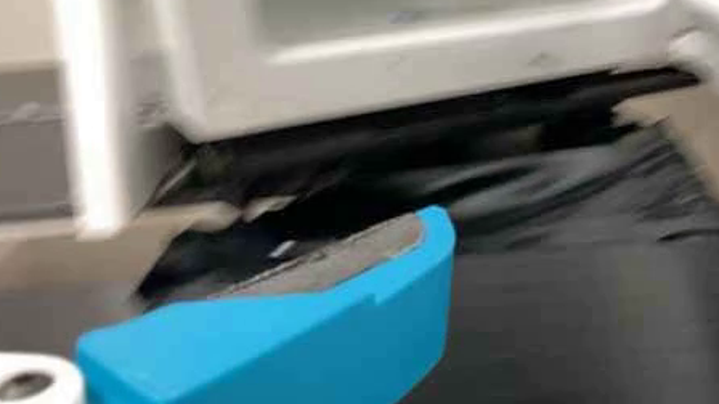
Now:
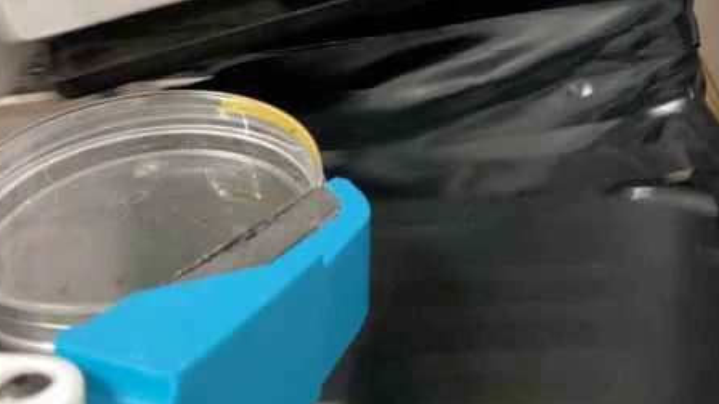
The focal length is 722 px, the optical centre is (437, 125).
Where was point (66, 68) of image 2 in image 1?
[226, 166]
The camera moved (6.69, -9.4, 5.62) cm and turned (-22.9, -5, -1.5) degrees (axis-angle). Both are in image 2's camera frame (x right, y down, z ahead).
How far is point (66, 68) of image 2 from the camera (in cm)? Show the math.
In image 1: (226, 166)
Lens distortion: small
Corrected for the turn = (226, 166) rotated by (22.9, 5, 1.5) degrees = (286, -136)
Shift in x = 286 − 66 = 220 px
Pixels from centre = 286 − 437 = -151 px
Depth = (focal length × move right − pixels from centre × move ahead) / shift = (722 × 6.69 − (-151) × 5.62) / 220 = (4830.18 − (-848.62)) / 220 = 5678.8 / 220 = 25.8 cm
